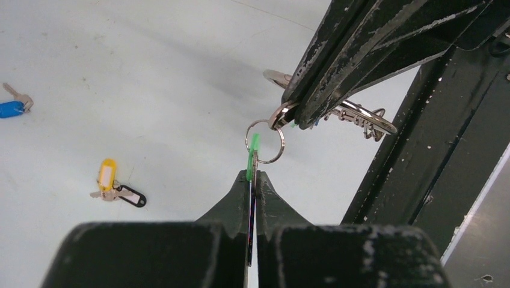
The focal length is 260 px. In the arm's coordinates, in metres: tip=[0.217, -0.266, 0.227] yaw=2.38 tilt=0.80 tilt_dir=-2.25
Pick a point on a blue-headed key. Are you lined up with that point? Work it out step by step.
Blue-headed key: at (11, 108)
Spot straight below the gripper: (269, 146)
Gap right in the image ≈ -0.384 m
Gap up in the image ≈ 0.059 m
Image right, in the arm's axes = (cos(yaw), sin(yaw)) = (cos(2.38), sin(2.38)) = (-0.724, 0.690)
Image up, in the arm's axes = (-sin(yaw), cos(yaw)) = (-0.690, -0.724)
Move = gap right × image right + gap up × image up = -0.384 × (-0.724, 0.690) + 0.059 × (-0.690, -0.724) = (0.237, -0.308) m
Goal = tip + move = (0.217, -0.266) + (0.237, -0.308) = (0.454, -0.574) m
Length of the move = √(0.237² + (-0.308)²) = 0.389 m
Lined up (within 0.02 m)? 0.389 ≥ 0.02, so no
